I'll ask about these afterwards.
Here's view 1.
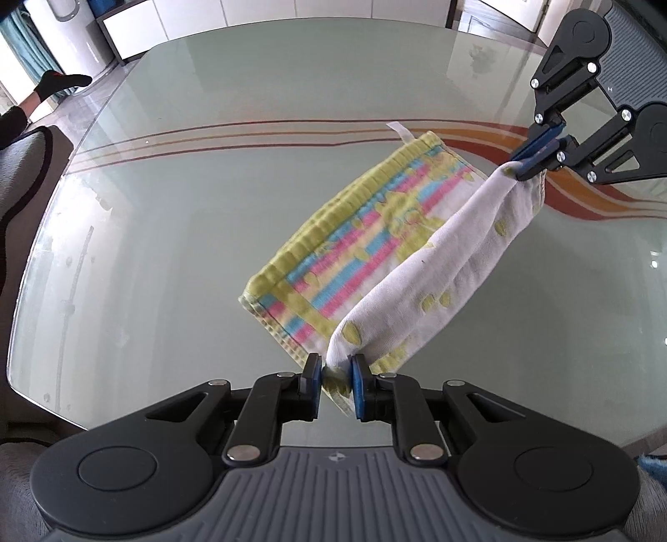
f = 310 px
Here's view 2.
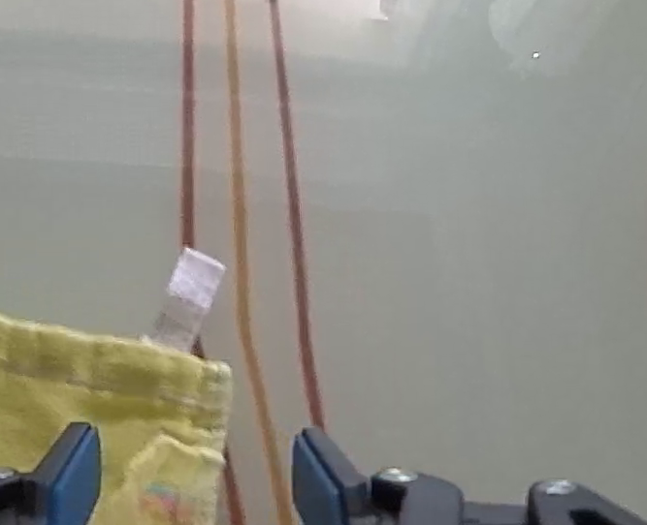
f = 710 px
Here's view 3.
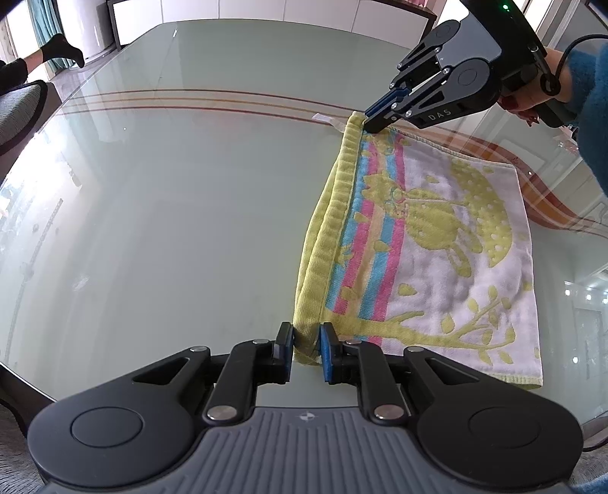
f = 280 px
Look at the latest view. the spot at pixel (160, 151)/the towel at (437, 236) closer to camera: the towel at (437, 236)
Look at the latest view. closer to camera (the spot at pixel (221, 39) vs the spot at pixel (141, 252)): the spot at pixel (141, 252)
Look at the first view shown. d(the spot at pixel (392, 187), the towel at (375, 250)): 2.5in
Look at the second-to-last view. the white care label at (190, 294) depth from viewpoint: 9.6in
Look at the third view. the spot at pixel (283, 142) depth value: 10.7in
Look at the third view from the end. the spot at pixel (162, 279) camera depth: 11.4in
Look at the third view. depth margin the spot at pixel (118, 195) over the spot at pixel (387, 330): 1.6in
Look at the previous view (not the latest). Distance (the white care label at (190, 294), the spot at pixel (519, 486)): 5.4in
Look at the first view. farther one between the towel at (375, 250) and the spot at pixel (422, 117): the spot at pixel (422, 117)
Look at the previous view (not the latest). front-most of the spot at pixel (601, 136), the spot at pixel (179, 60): the spot at pixel (179, 60)
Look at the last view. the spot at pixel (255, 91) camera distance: 12.3in
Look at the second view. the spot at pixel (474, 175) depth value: 12.4in
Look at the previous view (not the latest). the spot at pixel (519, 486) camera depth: 9.8in
